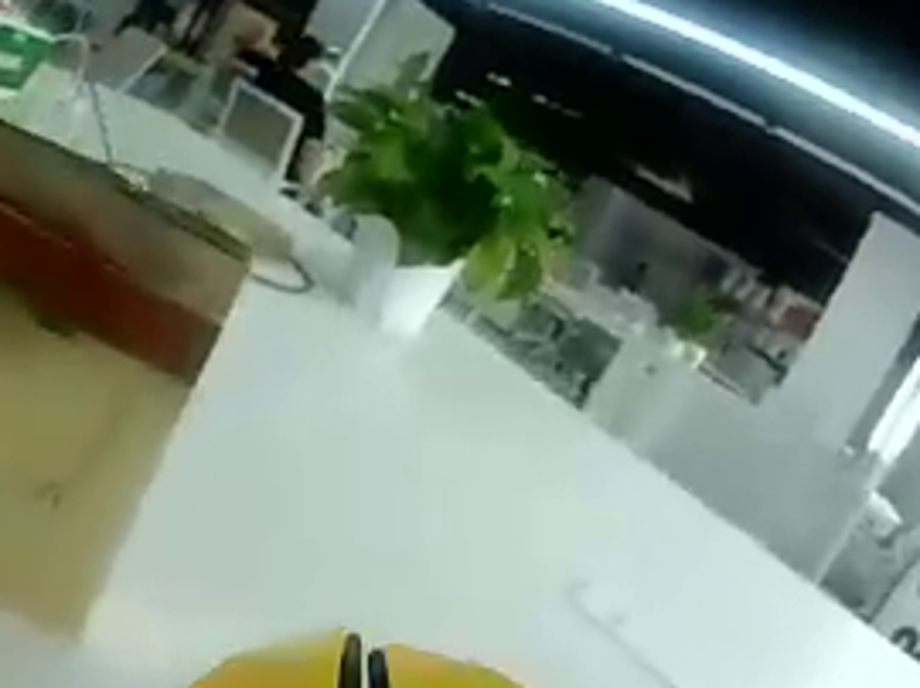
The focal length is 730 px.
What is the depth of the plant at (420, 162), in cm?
95.0
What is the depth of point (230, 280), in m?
0.210
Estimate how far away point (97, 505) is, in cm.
22.6
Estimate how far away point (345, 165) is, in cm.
92.1
